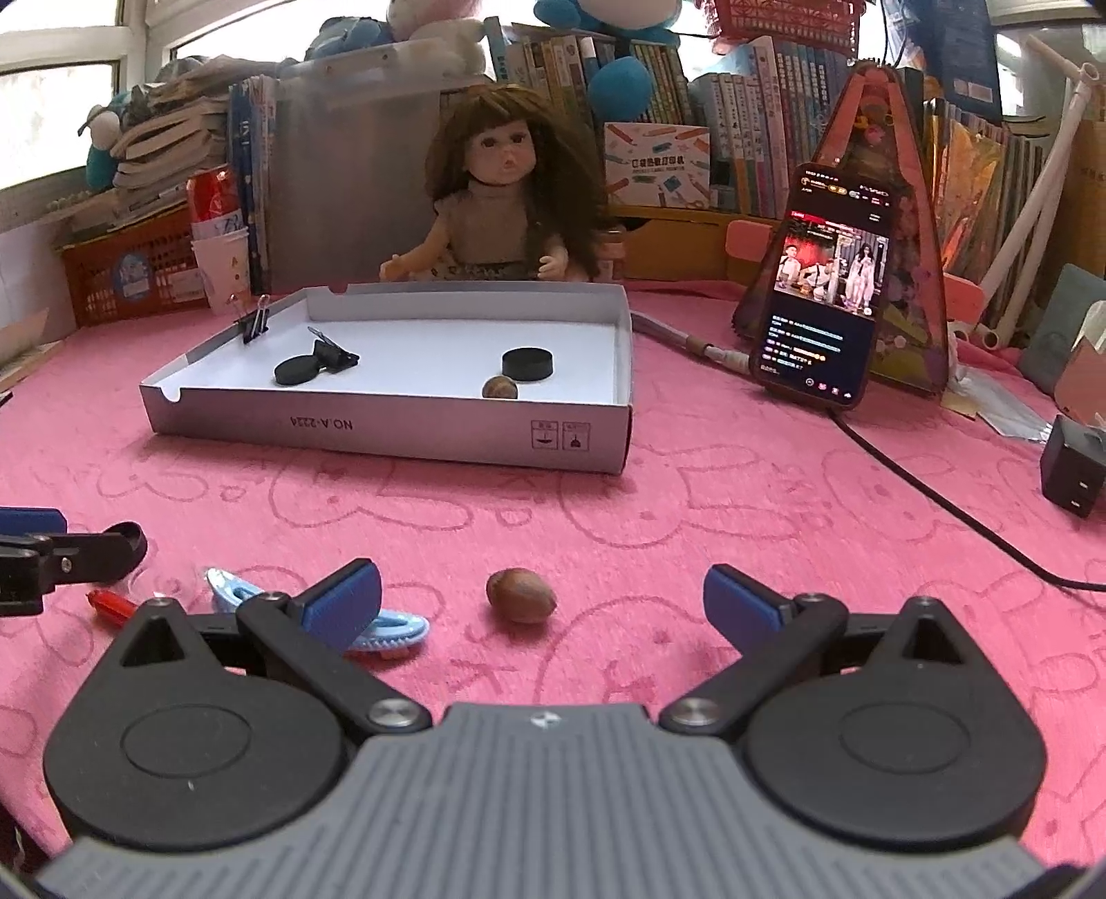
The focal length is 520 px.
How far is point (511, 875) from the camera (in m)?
0.033
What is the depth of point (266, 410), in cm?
24.6
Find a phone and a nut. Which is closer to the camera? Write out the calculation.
Phone: pixel (823, 307), depth ≈ 29.5 cm
Nut: pixel (520, 594), depth ≈ 16.1 cm
Comparison: 16.1 < 29.5
Answer: nut
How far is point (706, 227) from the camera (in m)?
0.518
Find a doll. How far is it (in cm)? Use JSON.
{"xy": [516, 191], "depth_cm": 45.5}
